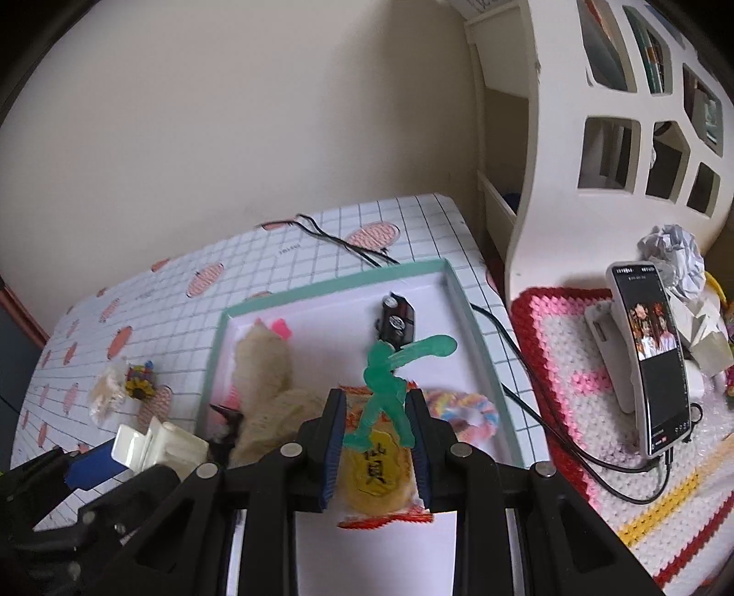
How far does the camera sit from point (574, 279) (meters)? 0.229 m.
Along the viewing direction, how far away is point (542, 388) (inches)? 7.4 in.
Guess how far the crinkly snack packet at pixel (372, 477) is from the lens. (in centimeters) 14.7 cm.
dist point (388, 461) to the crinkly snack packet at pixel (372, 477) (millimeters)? 14 mm.
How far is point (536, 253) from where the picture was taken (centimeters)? 21.5 cm.
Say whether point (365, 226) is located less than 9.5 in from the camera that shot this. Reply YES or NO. NO.
